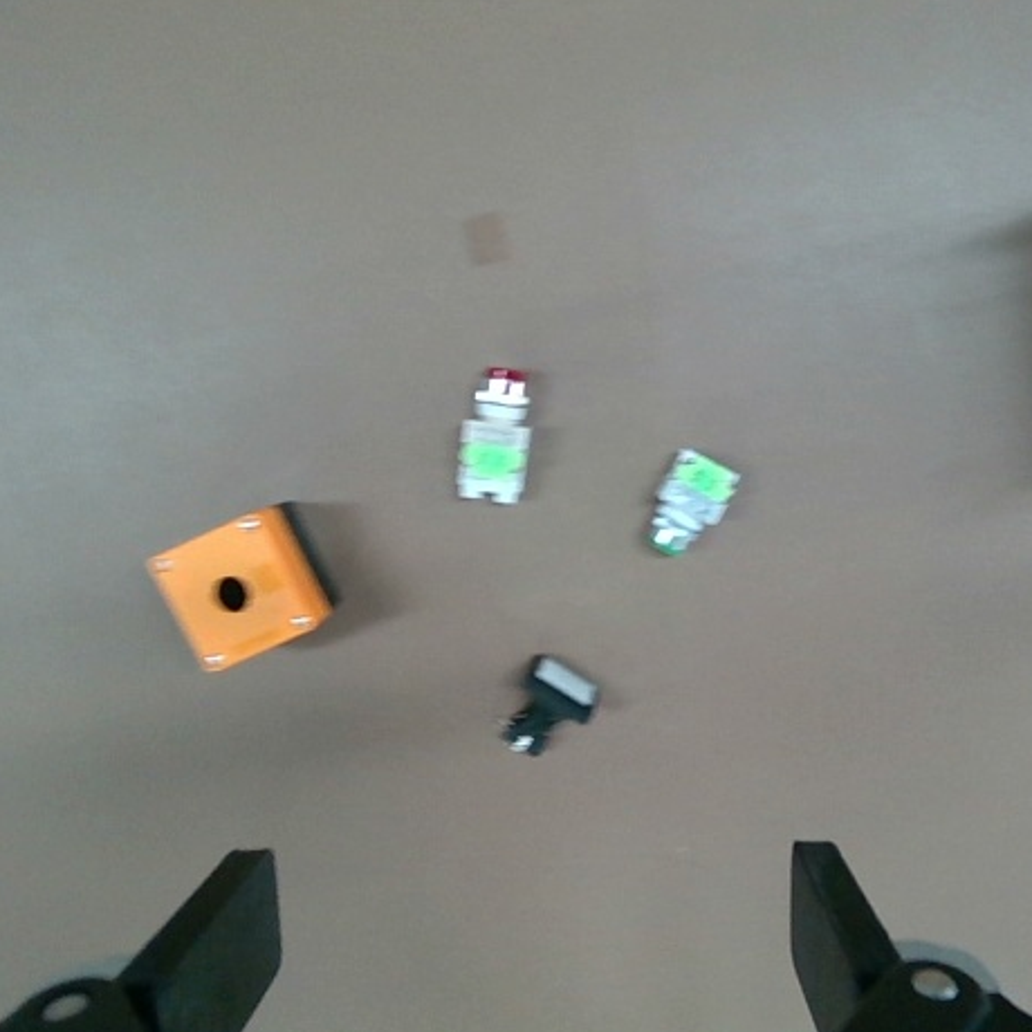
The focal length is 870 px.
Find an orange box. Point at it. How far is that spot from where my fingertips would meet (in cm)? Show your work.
Where the fingertips would meet: pixel (540, 865), depth ≈ 16.4 cm
Orange box: pixel (241, 588), depth ≈ 51.8 cm
Ahead = object depth − fingertip depth = 51.8 − 16.4 = 35.4 cm
Right of the fingertips ≈ -20.1 cm
Down from the fingertips ≈ -3.1 cm
Straight-line distance = √(ahead² + right² + down²) = √(35.4² + (-20.1)² + (-3.1)²) = 40.8 cm
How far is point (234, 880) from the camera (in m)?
0.136
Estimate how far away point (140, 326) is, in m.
0.545
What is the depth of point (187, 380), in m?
0.551
